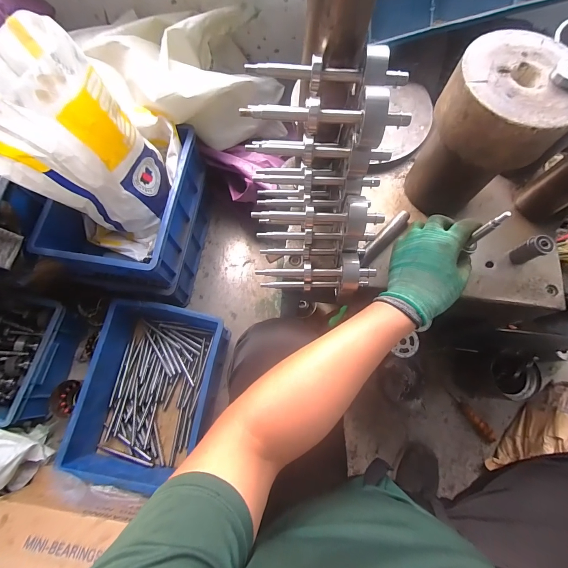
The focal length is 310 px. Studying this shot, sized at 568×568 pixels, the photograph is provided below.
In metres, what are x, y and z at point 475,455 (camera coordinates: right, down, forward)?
(0.512, 0.458, 0.822)

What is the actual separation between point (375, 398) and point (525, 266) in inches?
19.91

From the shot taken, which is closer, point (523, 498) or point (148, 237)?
point (523, 498)

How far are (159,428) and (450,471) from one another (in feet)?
2.551

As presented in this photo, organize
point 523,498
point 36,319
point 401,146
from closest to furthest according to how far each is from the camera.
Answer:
point 523,498
point 401,146
point 36,319

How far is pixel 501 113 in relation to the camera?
0.330 m

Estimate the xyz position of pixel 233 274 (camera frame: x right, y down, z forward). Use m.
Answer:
(-0.160, -0.029, 0.966)

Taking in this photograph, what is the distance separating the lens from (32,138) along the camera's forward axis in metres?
0.507

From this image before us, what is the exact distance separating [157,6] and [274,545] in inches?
46.27

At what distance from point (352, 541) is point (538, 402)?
30.33 inches

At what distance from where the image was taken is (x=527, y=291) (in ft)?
1.647

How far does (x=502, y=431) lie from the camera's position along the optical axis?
83.0 centimetres

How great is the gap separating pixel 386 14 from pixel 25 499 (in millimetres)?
1145

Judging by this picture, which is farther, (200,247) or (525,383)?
(200,247)

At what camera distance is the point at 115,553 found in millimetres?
223

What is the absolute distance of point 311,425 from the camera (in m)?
0.349

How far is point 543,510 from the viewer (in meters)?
0.413

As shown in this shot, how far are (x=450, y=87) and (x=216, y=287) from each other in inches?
29.45

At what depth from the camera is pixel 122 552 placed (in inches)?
8.72

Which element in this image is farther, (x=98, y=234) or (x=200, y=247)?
(x=200, y=247)

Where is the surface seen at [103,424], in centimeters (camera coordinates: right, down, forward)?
(-48.3, 37.7, 82.2)

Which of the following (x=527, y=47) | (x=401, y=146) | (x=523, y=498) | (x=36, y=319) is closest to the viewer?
(x=527, y=47)

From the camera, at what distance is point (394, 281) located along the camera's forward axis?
1.383 ft
